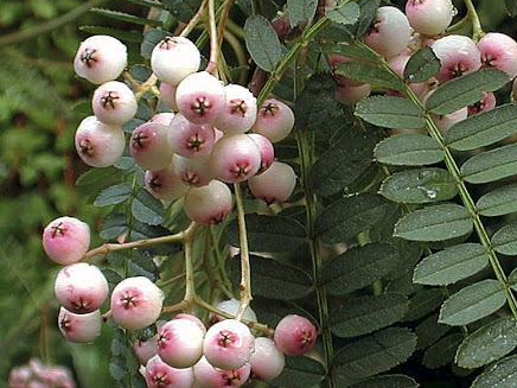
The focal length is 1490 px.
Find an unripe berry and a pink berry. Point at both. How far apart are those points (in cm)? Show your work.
Unripe berry: at (136, 303), depth ≈ 28.0 cm
Pink berry: at (221, 376), depth ≈ 28.2 cm
Offset in the image plane ≈ 2.1 cm
Depth offset = 28.2 - 28.0 = 0.2 cm
Total distance = √(offset in the image plane² + depth offset²) = √(2.1² + 0.2²) = 2.1 cm
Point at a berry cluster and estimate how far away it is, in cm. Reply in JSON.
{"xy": [203, 182], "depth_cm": 27.5}
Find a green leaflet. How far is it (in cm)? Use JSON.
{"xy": [505, 161], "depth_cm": 28.4}
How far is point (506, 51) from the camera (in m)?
0.298
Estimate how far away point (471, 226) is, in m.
0.281
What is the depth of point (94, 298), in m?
0.287
